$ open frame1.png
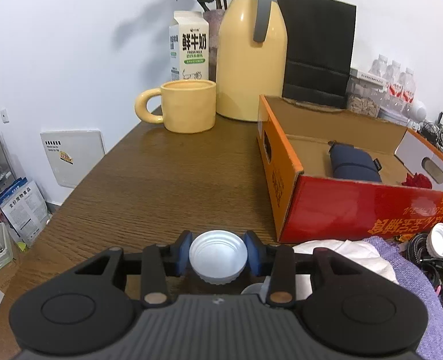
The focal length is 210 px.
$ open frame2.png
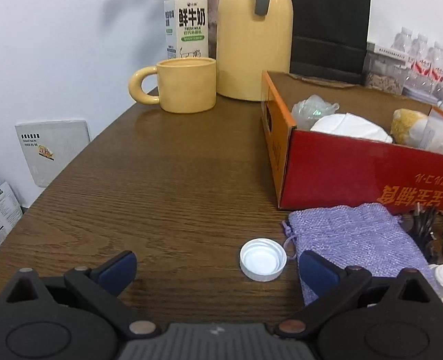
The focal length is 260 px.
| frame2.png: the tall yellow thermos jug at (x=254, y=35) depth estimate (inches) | 14.7 |
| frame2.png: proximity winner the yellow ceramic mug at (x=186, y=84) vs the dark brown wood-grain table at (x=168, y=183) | dark brown wood-grain table |
